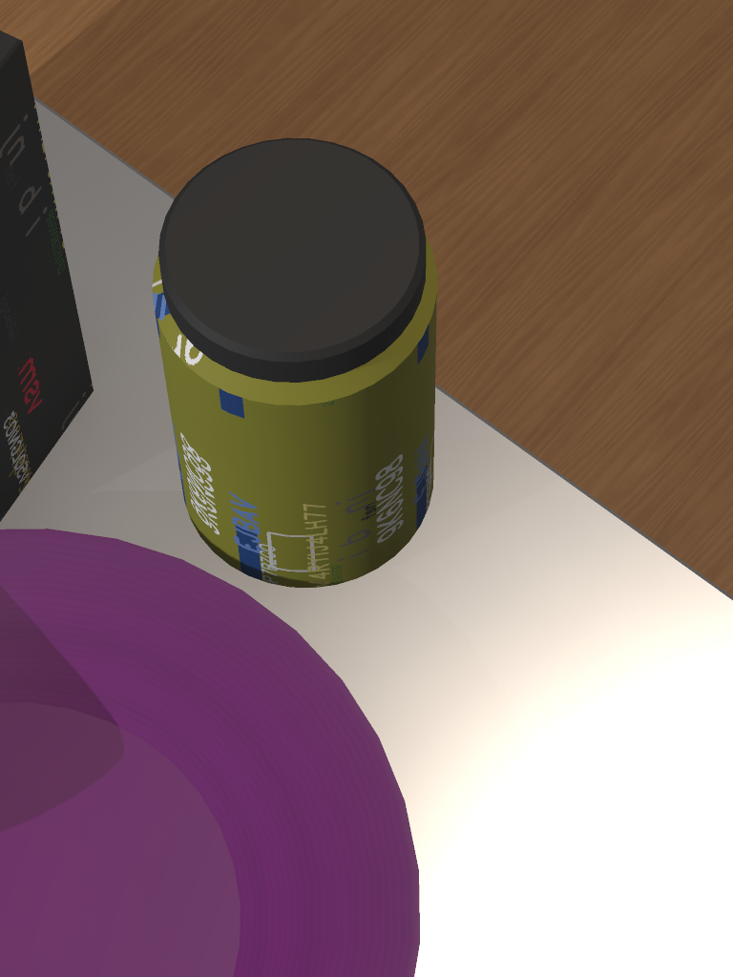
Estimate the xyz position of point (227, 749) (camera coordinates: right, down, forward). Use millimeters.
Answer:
(-43, 80, 820)

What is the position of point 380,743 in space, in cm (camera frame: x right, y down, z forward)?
(0.4, 7.7, 81.0)

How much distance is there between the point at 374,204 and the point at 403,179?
1030 millimetres

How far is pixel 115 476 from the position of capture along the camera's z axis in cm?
87.6

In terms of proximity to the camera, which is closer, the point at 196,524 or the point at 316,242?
the point at 316,242

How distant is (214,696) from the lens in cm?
82.6

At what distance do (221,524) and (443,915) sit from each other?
13.8cm

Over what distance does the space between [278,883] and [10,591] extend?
0.128 meters

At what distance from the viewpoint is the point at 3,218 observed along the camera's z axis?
76.6cm

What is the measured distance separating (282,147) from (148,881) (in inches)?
8.82

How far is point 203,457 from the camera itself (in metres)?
0.799

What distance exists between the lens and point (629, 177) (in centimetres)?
177.5

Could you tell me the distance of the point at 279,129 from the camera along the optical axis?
1798mm

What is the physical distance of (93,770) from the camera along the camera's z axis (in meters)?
0.823

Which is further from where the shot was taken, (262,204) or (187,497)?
(187,497)

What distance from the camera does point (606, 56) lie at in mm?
1823

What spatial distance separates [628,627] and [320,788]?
0.115m

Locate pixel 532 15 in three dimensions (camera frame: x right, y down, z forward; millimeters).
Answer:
(114, -326, 1841)

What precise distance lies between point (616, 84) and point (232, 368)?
111.4 centimetres

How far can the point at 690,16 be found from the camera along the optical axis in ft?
6.033

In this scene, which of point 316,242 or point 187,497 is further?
point 187,497
